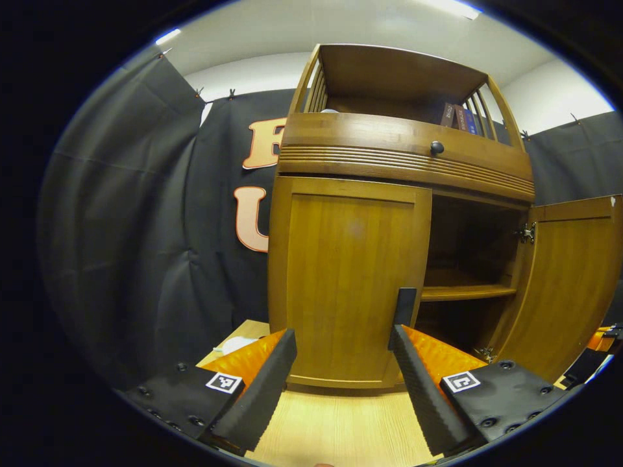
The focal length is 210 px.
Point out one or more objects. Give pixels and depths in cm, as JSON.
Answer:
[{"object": "shoe cabinet", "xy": [383, 227], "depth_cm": 32.5}]

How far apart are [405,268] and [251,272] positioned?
0.766 m

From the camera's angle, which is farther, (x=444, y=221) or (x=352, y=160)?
(x=444, y=221)

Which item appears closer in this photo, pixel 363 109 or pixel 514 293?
pixel 514 293

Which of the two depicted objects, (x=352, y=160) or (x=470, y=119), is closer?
(x=352, y=160)

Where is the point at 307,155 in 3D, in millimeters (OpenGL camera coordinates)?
(-10, 157, -346)

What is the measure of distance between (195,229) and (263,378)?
3.278 feet

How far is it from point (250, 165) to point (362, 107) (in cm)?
58.9

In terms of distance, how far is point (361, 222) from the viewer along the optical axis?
331 mm

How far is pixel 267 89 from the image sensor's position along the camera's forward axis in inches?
36.79

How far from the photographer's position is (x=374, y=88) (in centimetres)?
64.9

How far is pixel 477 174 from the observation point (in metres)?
0.286

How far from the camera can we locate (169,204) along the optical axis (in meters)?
0.804

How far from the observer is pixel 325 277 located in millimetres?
345

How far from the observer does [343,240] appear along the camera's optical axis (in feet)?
1.106

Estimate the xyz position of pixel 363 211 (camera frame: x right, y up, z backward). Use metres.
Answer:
(0.085, 0.042, -0.330)

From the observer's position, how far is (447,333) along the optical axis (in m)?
0.543

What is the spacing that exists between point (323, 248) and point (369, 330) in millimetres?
197
